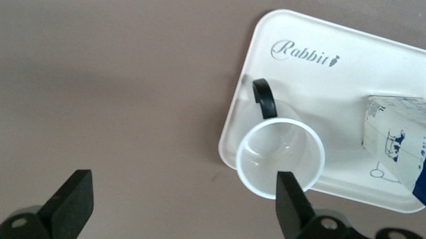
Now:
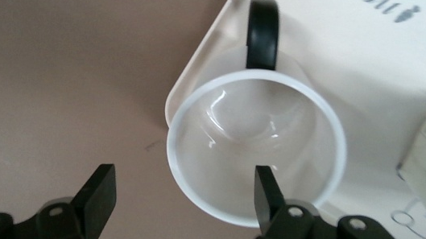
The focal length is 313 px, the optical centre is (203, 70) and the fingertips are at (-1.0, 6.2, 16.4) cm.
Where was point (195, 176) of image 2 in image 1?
[256, 184]
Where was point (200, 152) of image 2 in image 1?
[252, 170]
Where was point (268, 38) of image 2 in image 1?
[269, 101]
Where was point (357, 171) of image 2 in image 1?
[340, 153]
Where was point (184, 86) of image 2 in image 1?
[227, 135]
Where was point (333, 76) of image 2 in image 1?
[308, 103]
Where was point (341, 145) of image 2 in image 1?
[320, 146]
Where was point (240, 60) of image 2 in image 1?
[258, 115]
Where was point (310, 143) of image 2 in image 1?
[306, 146]
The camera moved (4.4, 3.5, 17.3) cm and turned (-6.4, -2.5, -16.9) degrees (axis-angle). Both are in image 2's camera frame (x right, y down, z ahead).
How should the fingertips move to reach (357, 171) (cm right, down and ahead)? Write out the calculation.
Same point in image 1: (340, 153)
Lens distortion: small
With the camera's turn undone = (340, 153) rotated by (6.4, 2.5, 16.9) degrees = (327, 156)
Shift in x = 327 − 357 = -30 px
Pixels from centre = 327 − 203 = 124 px
Depth = (focal length × move right − pixels from centre × move ahead) / shift = (313 × 4.4 − 124 × 17.3) / (-30) = (1377.2 − 2145.2) / (-30) = -768 / (-30) = 25.6 cm
Right of the camera ≈ 12.8 cm
Down from the camera ≈ 8.4 cm
From the fingertips = (right, down, depth) − fingertips = (12.8, 8.4, 25.6) − (-1.0, 6.2, 16.4) = (13.8, 2.2, 9.2) cm
Between the fingers? no
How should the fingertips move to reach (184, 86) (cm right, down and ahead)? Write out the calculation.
Same point in image 1: (227, 135)
Lens distortion: small
With the camera's turn undone = (227, 135) rotated by (6.4, 2.5, 16.9) degrees = (225, 106)
Shift in x = 225 − 184 = 41 px
Pixels from centre = 225 − 203 = 22 px
Depth = (focal length × move right − pixels from centre × move ahead) / shift = (313 × 4.4 − 22 × 17.3) / 41 = (1377.2 − 380.6) / 41 = 996.6 / 41 = 24.3 cm
Right of the camera = (x − centre x) × depth / focal length = (184 − 203) × 24.3 / 313 = -1.5 cm
Down from the camera = (y − centre y) × depth / focal length = (86 − 70) × 24.3 / 313 = 1.2 cm
From the fingertips = (right, down, depth) − fingertips = (-1.5, 1.2, 24.3) − (-1.0, 6.2, 16.4) = (-0.5, -5.0, 7.9) cm
Between the fingers? no
